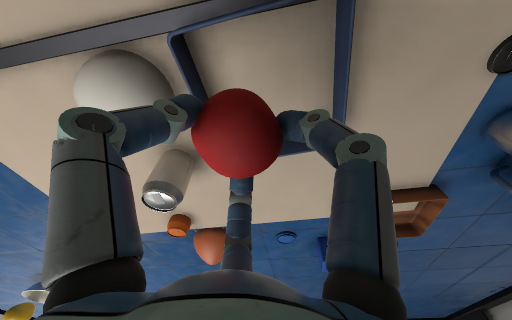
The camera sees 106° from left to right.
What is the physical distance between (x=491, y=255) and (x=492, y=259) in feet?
0.133

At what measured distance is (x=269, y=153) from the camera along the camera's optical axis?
10.8 centimetres

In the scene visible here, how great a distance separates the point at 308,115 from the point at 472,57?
0.287 meters

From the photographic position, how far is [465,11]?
207mm

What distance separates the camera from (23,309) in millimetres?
747

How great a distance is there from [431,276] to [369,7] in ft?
3.217

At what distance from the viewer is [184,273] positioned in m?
0.741

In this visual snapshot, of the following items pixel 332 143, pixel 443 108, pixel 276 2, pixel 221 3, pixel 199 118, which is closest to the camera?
pixel 332 143

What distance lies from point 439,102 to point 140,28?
0.396 m

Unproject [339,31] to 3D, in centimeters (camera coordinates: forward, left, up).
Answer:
(20.9, -9.0, 13.9)

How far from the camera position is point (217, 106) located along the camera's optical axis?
104mm

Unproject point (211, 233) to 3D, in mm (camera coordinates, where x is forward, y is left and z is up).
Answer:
(504, 116, -192)

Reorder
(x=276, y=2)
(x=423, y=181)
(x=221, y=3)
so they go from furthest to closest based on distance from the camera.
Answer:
(x=423, y=181) → (x=221, y=3) → (x=276, y=2)

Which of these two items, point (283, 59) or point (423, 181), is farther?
point (423, 181)

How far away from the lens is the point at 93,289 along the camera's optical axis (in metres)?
0.041

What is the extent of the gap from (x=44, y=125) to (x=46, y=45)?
147 mm

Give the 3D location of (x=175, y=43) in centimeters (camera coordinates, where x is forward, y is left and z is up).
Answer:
(20.2, 8.4, 12.2)

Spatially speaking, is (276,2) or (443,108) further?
(443,108)

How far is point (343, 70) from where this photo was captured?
0.216 m

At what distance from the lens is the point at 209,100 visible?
0.113m

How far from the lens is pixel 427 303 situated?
98.9 cm

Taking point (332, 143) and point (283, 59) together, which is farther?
point (283, 59)

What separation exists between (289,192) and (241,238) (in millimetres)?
289
